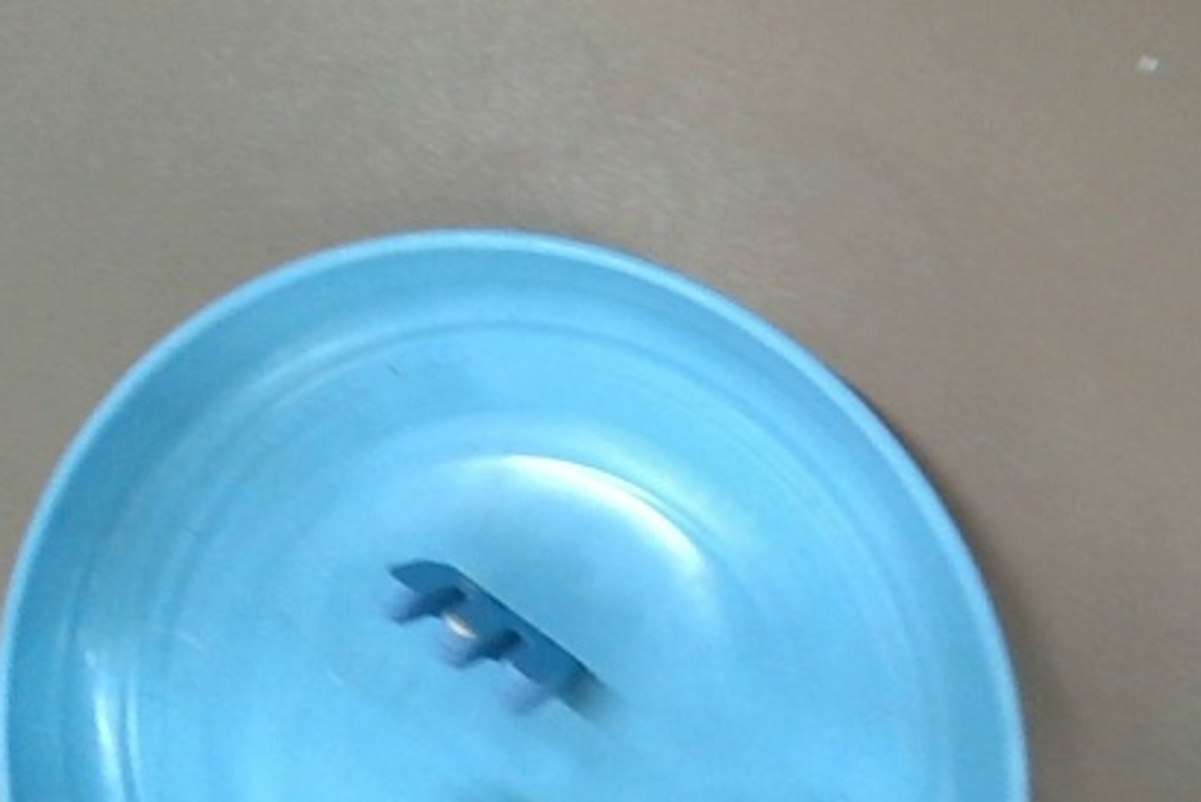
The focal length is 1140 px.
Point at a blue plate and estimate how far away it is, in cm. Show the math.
Position in the image: (251, 771)
Endpoints: (1, 645), (1002, 650)
Span in the image = √((1002 − 1)² + (650 − 645)²) = 1001 px
True span ≈ 19.2 cm
Distance = focal length × true span ÷ span in the image = 1140 × 19.2 ÷ 1001 = 21.9 cm
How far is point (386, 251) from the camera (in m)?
0.203
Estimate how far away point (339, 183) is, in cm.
22.8
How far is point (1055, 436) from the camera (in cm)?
20.9
